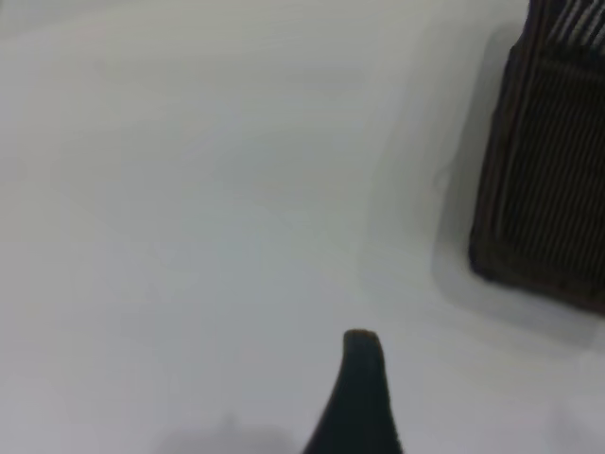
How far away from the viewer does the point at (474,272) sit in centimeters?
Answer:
51.7 centimeters
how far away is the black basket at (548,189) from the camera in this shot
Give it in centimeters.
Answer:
53.6 centimeters
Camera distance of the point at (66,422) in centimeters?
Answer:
46.3 centimeters
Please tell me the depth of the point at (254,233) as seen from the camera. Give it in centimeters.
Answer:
52.1 centimeters
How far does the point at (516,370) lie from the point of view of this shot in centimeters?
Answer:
48.9 centimeters
